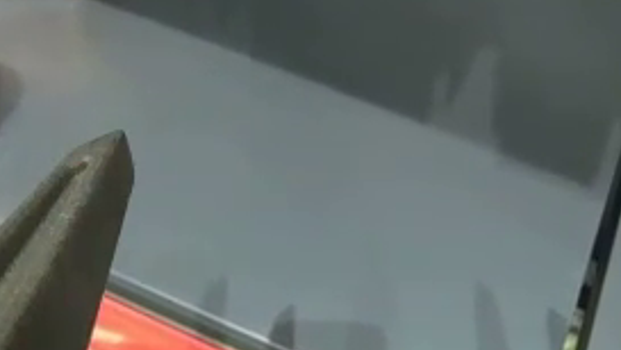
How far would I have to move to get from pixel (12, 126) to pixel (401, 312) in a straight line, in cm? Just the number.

20

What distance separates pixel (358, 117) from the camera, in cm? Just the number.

36

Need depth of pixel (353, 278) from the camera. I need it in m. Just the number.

0.31

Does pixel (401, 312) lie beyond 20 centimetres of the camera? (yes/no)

Yes

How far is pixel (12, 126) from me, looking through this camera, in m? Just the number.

0.35

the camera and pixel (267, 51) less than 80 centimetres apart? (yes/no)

Yes

